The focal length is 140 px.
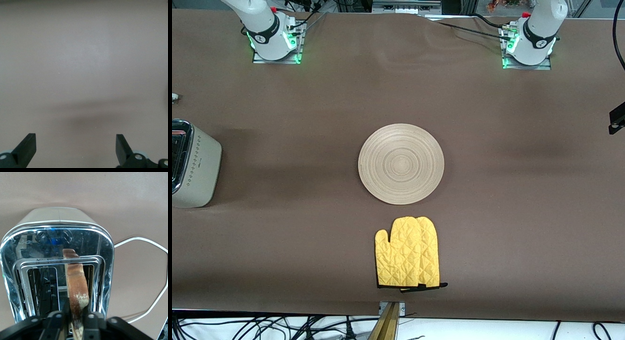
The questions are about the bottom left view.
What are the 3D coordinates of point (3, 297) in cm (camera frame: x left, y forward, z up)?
(23.3, 39.4, -12.1)

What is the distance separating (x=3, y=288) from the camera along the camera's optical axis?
38.1 centimetres

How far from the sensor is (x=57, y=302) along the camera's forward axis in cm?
22.9

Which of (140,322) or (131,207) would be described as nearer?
(131,207)

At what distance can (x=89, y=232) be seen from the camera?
17.0 centimetres

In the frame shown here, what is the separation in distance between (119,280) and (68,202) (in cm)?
29.4

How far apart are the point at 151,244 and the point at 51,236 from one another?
14.02 inches

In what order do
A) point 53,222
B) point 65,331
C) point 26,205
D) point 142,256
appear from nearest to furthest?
point 65,331 → point 53,222 → point 26,205 → point 142,256

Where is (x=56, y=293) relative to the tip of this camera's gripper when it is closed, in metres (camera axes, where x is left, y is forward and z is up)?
(0.038, 0.058, 0.000)

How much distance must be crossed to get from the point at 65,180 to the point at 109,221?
0.14m

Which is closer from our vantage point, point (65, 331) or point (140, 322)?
point (65, 331)

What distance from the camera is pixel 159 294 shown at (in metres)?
0.53

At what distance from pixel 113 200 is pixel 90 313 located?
11.61 inches

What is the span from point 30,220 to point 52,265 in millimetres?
63

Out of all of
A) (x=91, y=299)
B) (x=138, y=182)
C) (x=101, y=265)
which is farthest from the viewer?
(x=138, y=182)

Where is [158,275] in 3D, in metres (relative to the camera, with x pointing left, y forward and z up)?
(-0.270, 0.480, -0.072)

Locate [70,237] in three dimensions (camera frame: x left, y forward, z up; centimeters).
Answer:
(1.6, 16.7, 2.3)

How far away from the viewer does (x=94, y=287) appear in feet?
0.69

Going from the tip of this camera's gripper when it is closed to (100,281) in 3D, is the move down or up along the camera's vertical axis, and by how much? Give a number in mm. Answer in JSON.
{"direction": "up", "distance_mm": 22}

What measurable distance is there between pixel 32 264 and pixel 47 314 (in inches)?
4.33

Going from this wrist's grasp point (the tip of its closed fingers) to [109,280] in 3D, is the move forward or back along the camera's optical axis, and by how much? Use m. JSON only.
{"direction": "forward", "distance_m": 0.046}

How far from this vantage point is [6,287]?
0.604 ft

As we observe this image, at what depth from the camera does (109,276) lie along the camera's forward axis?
20.6cm

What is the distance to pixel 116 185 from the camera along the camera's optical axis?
32.2 centimetres

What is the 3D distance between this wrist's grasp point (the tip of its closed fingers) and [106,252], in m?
0.08

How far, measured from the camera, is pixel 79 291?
145mm
